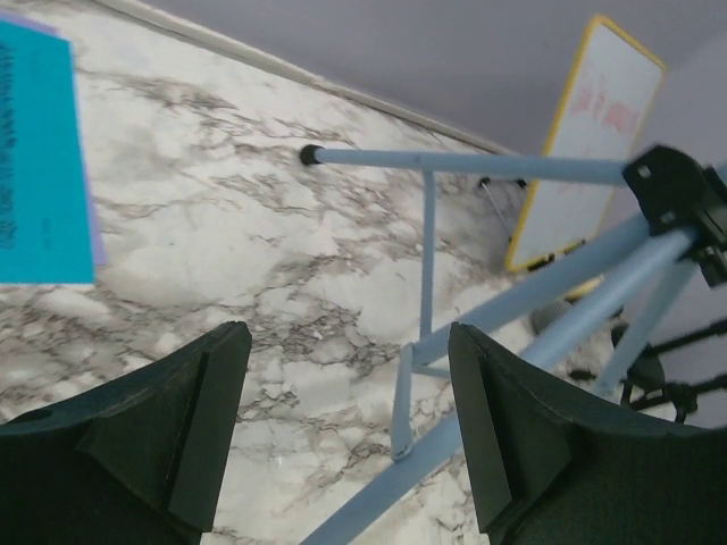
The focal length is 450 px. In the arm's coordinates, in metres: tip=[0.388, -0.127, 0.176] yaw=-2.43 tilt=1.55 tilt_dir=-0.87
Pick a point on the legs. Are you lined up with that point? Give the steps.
Legs: at (534, 290)
Where the gripper would land if it went straight down: (195, 456)
Error right in the image ≈ 0.106 m
Error up in the image ≈ 0.058 m
Image right, in the arm's axes = (cos(yaw), sin(yaw)) = (cos(-2.43), sin(-2.43)) = (-0.757, -0.653)
Image up, in the arm's axes = (-sin(yaw), cos(yaw)) = (0.653, -0.757)
Move = error right · image right + error up · image up = 0.106 · (-0.757, -0.653) + 0.058 · (0.653, -0.757) = (-0.042, -0.113) m
Goal = tip + move = (0.388, -0.127) + (-0.042, -0.113) = (0.346, -0.240) m
Length of the move = √((-0.042)² + (-0.113)²) = 0.121 m
Lined up (within 0.02 m)? 0.121 ≥ 0.02, so no
